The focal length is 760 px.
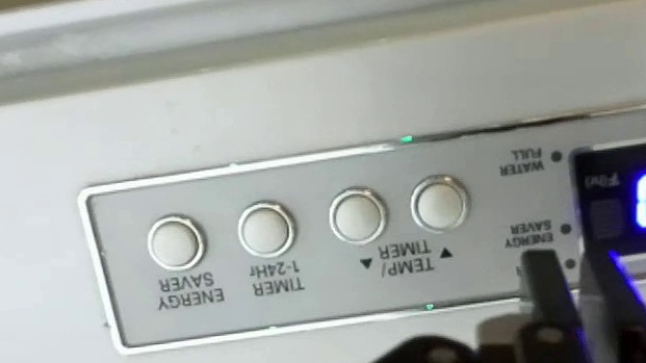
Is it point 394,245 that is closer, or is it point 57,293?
point 394,245

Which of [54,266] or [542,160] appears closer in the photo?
[542,160]

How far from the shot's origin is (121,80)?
8.57 inches

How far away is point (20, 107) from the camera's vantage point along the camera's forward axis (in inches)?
8.75

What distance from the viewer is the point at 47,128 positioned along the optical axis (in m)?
0.22

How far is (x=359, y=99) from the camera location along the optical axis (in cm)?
20.4

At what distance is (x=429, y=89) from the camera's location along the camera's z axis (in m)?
0.20

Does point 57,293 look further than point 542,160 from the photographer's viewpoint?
Yes

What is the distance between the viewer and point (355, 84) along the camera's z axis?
203 mm

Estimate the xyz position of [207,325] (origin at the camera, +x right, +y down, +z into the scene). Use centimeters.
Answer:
(-3.2, 4.1, 22.3)

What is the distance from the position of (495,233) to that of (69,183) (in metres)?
0.12

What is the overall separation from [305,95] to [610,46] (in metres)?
0.08

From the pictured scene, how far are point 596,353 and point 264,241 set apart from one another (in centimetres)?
10.3

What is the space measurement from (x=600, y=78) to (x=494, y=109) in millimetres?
29

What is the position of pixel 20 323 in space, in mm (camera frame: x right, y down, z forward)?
(-86, 41, 234)

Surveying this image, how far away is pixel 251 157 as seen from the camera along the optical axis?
21.2 centimetres

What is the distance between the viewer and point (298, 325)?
0.22 meters

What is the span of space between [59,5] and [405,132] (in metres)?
0.10

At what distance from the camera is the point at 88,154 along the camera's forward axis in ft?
0.72

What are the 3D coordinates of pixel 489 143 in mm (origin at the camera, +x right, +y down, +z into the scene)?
(44, -10, 199)

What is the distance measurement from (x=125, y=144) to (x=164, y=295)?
44mm
